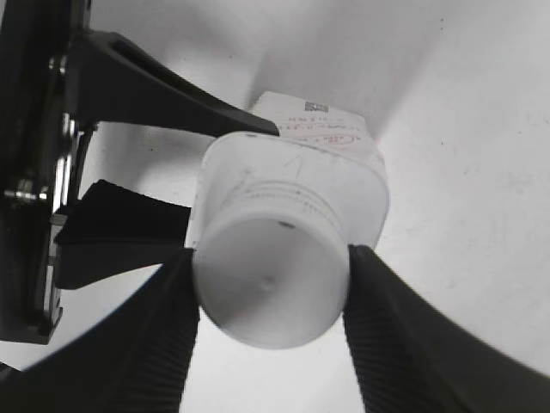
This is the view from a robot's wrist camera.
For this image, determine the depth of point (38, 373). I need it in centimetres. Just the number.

6.5

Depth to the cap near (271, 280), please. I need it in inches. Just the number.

4.0

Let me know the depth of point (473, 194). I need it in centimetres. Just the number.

20.6

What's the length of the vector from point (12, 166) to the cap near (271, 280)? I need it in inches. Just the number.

3.4

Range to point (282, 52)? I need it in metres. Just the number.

0.196

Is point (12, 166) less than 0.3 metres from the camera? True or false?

true

